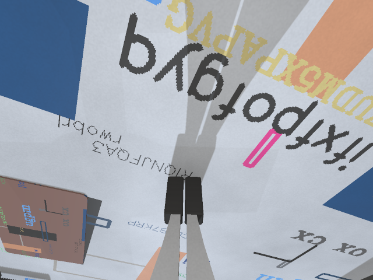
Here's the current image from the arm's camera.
Say how far point (x=153, y=98) is from the card near (x=42, y=220). Measure in cm. Leave out the unit. -> 10.9
Tell me how far into the scene the card near (x=42, y=220) sits, measured from the camera. Measure in cm. Leave out the unit. -> 12.4
depth from camera for point (x=153, y=98)
Measure in cm. Leave out the unit. -> 7.6
Which of point (x=327, y=25) and point (x=354, y=260) is at the greater distance from the camera? -> point (x=354, y=260)
What's the camera depth reading for point (x=35, y=130)? Measure in cm. Leave out the unit. -> 8.6
Pick the nearer of point (x=19, y=68) and point (x=230, y=191). -> point (x=19, y=68)
If I'm looking through this camera, how far away is point (x=26, y=47)? Measure in cm. Leave out the unit. -> 6.7
